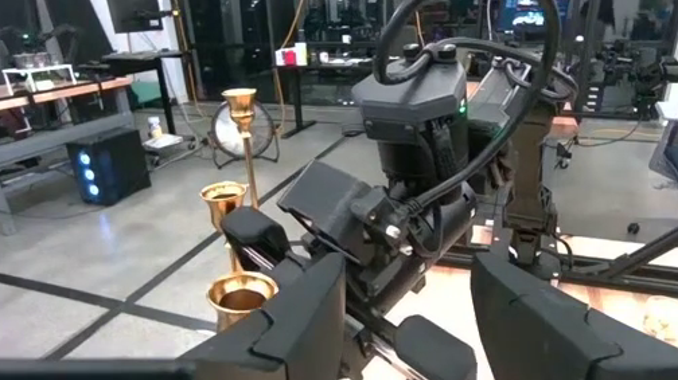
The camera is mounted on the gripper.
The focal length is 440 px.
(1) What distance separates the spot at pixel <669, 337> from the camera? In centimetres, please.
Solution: 62
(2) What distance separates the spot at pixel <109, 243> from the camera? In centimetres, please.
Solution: 270
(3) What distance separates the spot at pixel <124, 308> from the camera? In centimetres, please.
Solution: 208
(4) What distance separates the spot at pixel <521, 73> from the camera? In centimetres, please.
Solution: 49
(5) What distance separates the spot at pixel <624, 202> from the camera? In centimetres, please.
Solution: 275
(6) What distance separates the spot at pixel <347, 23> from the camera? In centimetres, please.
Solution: 461
